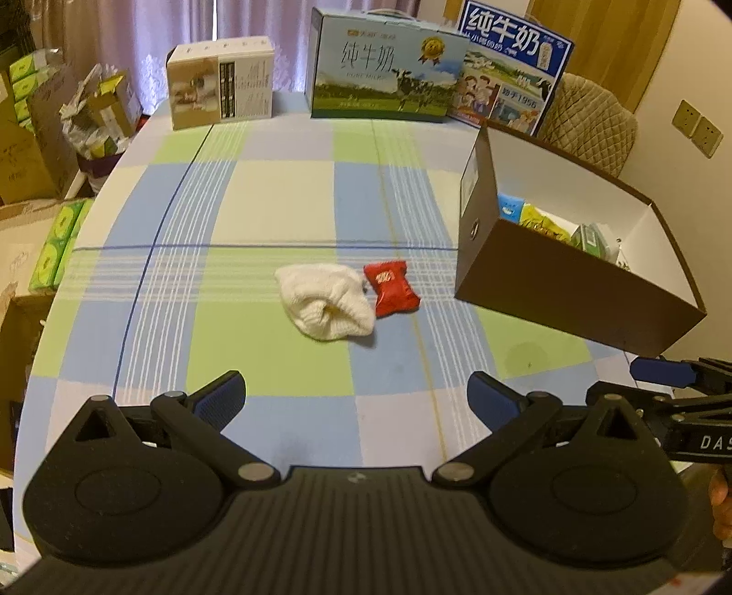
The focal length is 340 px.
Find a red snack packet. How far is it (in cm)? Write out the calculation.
Location: (391, 287)
Endpoints: (385, 261), (400, 313)
Apparent span = √((400 - 385)² + (313 - 261)²) = 54 px
Actual span ≈ 5.7 cm
Depth = focal length · actual span / apparent span = 340 · 5.7 / 54 = 35.9 cm
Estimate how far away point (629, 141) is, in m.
0.706
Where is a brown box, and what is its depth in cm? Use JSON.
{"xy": [563, 284], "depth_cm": 30.0}
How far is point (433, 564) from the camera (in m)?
0.038
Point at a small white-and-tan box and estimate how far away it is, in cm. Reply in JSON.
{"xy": [220, 85], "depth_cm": 45.5}
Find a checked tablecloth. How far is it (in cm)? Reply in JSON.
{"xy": [275, 202], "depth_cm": 41.3}
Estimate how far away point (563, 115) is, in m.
0.654
